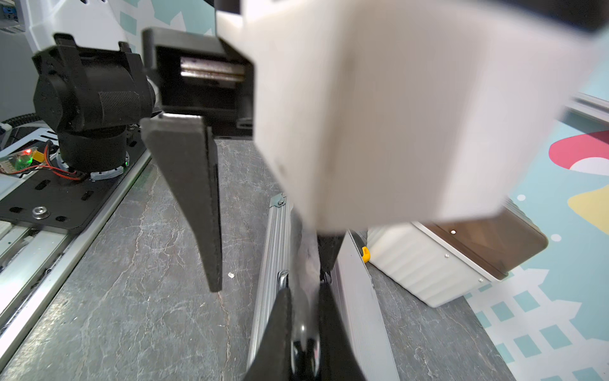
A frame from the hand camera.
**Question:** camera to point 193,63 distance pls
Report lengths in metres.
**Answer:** 0.080

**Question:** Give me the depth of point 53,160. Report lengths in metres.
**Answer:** 0.257

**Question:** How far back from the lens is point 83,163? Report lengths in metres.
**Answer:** 0.254

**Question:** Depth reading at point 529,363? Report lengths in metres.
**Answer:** 0.423

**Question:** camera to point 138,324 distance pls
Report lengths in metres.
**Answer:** 0.204

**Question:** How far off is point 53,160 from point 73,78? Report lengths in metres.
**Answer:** 0.129

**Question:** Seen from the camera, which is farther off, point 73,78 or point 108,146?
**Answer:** point 108,146

